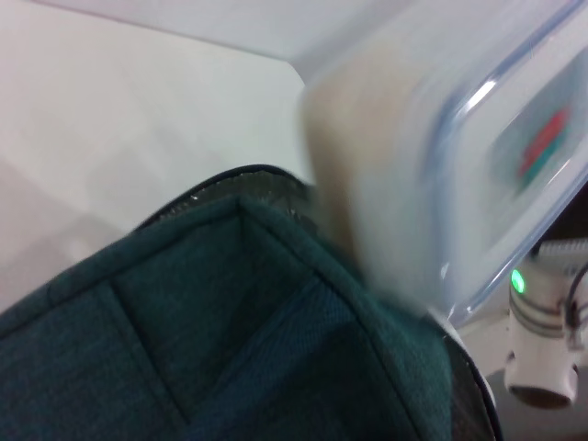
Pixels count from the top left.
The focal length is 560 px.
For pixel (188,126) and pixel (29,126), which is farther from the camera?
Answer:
Pixel (188,126).
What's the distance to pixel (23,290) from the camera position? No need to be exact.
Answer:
31 centimetres.
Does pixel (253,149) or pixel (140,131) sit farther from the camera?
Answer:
Pixel (253,149).
